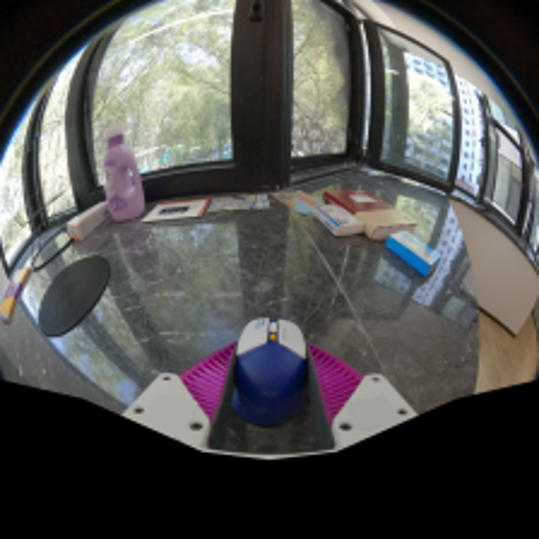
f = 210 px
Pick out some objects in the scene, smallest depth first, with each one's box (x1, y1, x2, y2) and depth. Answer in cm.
blue box: [385, 231, 440, 277]; 31.1 cm
white box: [313, 205, 363, 236]; 38.5 cm
purple plastic bottle: [103, 125, 144, 221]; 41.2 cm
white framed card: [142, 197, 212, 221]; 48.6 cm
paper sheet: [207, 195, 270, 212]; 50.9 cm
paper sheet: [272, 190, 322, 214]; 51.0 cm

